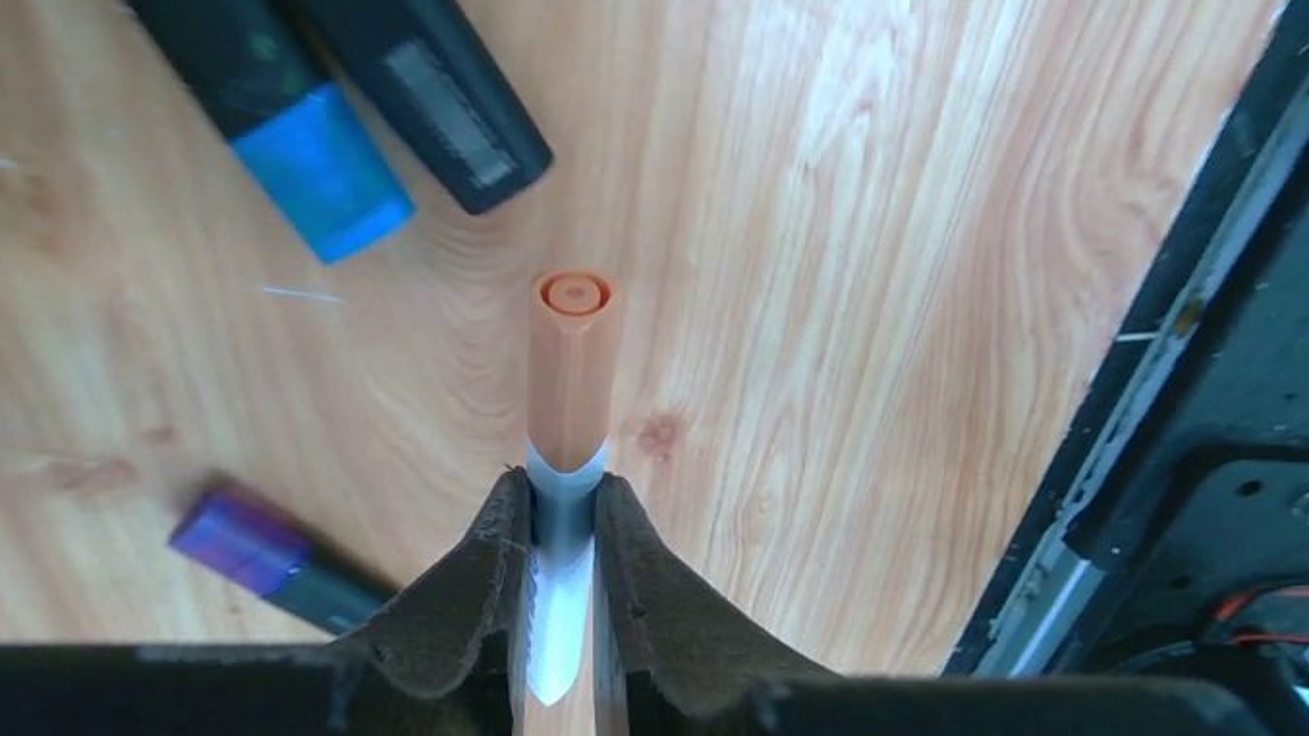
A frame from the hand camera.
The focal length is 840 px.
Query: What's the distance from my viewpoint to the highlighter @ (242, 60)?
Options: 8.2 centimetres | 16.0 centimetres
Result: 16.0 centimetres
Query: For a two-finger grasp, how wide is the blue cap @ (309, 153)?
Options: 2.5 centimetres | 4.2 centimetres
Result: 2.5 centimetres
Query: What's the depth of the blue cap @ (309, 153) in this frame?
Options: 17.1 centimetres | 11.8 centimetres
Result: 17.1 centimetres
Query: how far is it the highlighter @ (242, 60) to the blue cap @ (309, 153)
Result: 2.1 centimetres
